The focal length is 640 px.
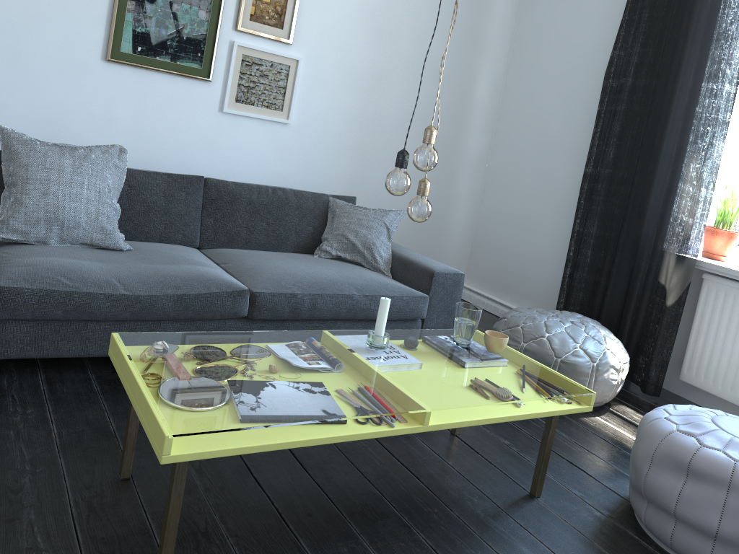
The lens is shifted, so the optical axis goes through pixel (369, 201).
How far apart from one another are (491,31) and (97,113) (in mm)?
2730

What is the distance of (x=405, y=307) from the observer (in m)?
3.09

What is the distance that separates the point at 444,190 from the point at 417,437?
96.3 inches

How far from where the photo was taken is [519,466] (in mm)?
2332

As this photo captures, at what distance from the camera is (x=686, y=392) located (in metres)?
3.47

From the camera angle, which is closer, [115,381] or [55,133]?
[115,381]

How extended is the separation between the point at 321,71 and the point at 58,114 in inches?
59.5

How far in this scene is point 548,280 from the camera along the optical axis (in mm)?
4201

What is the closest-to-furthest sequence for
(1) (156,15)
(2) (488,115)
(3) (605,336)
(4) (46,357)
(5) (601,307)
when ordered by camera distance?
(4) (46,357) → (3) (605,336) → (1) (156,15) → (5) (601,307) → (2) (488,115)

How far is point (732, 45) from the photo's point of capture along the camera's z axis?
3.18m

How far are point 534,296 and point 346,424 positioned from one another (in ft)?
9.56

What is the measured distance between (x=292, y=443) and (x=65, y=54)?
8.28ft

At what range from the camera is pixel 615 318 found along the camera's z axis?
3.62 m

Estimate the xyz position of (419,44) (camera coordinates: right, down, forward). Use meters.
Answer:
(0.34, -1.06, 4.28)

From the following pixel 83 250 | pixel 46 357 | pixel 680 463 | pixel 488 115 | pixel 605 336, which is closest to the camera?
pixel 680 463

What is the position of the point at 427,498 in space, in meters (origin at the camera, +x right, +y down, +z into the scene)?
(0.18, 0.94, 2.01)

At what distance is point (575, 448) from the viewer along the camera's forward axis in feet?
8.46

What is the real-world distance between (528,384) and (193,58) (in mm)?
8489

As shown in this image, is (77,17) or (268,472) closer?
(268,472)

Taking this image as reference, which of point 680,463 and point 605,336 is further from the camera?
point 605,336

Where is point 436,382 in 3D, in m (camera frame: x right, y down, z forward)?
(1.13, 3.05, 10.66)

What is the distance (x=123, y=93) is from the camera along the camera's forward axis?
11.0ft

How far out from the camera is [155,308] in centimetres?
244
